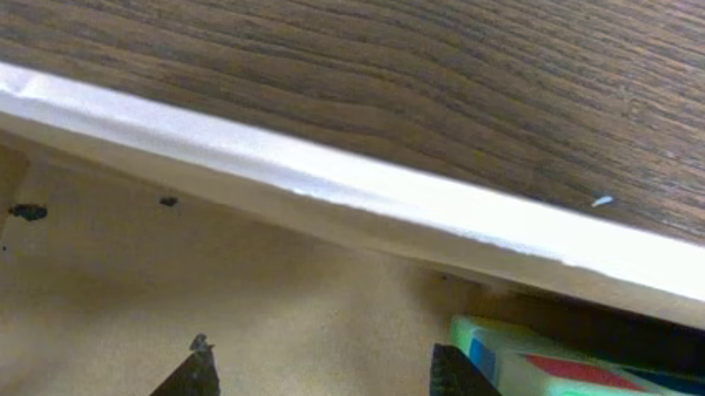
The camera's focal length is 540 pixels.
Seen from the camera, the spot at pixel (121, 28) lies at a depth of 146 mm.
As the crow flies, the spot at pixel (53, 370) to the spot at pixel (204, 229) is 53 mm.
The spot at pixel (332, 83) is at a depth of 148 mm.
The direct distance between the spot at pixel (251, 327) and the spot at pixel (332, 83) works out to 69 mm.
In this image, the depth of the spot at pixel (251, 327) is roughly 137 mm.
